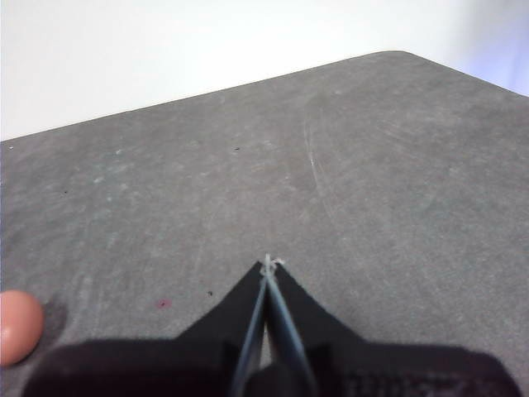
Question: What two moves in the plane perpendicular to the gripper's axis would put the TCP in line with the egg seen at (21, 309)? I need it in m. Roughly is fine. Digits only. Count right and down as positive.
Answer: (-0.18, 0.10)

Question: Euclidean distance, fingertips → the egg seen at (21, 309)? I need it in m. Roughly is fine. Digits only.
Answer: 0.23

